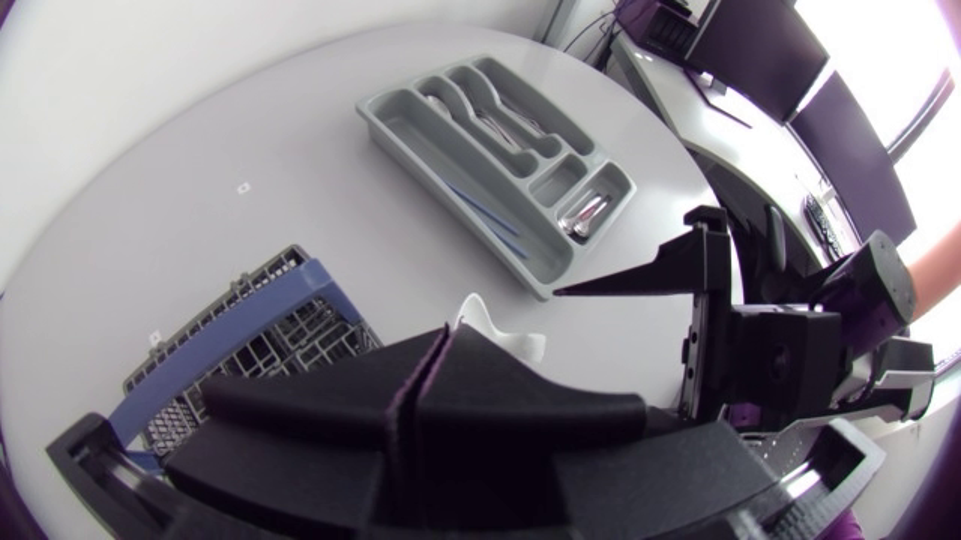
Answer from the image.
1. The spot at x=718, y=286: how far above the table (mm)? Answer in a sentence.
The spot at x=718, y=286 is 266 millimeters above the table.
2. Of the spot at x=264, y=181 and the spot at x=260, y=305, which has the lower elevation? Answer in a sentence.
Of the spot at x=264, y=181 and the spot at x=260, y=305, the spot at x=264, y=181 is lower.
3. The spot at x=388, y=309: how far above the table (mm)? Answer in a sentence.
Measured up from the table, the spot at x=388, y=309 is at 0 millimeters.
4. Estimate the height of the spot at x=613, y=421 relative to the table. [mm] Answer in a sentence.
The spot at x=613, y=421 is 324 millimeters above the table.
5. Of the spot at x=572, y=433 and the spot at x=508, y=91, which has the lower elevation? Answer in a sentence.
The one that's lower is the spot at x=508, y=91.
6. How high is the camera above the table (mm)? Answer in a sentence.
The lens's height over the table is 364 millimeters.
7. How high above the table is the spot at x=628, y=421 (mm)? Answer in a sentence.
The spot at x=628, y=421 is 325 millimeters above the table.
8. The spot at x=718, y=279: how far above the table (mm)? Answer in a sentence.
Relative to the table, the height of the spot at x=718, y=279 is 267 millimeters.
